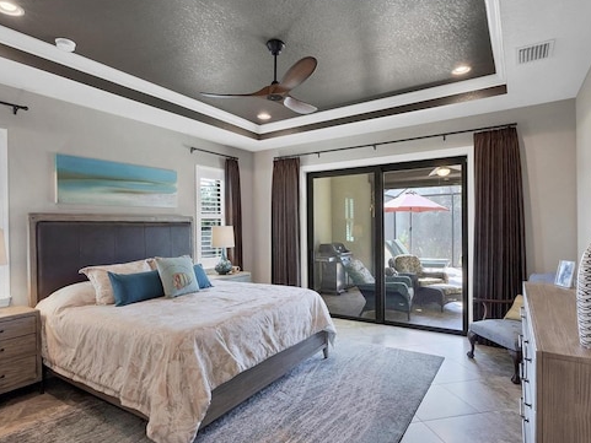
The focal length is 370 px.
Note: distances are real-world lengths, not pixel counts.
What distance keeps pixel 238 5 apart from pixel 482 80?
8.68ft

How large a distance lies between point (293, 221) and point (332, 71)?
2.56 m

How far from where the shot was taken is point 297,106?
10.6ft

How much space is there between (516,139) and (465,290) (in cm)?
184

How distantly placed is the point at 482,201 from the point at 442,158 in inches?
30.9

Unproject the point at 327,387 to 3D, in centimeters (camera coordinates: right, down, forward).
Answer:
(28, 144, 317)

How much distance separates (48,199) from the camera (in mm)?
3537

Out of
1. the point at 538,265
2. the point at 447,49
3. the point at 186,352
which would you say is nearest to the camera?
the point at 186,352

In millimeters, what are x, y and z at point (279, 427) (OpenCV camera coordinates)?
(-113, 1443, 2542)

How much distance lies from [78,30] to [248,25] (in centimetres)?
130

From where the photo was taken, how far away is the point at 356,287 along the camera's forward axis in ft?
17.7

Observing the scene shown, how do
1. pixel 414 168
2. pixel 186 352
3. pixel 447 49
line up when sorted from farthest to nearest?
pixel 414 168
pixel 447 49
pixel 186 352

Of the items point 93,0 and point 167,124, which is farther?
point 167,124

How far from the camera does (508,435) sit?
2.45m

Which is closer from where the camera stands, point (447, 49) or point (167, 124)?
point (447, 49)

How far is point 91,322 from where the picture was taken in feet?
9.16

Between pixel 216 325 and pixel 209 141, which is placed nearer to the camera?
pixel 216 325

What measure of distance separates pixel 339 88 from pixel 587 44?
84.3 inches

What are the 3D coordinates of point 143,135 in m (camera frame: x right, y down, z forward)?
(-1.86, -1.05, 4.42)

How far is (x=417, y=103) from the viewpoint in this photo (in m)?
4.24

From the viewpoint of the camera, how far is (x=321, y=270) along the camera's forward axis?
226 inches

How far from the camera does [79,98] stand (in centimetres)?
364

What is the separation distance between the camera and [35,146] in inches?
135
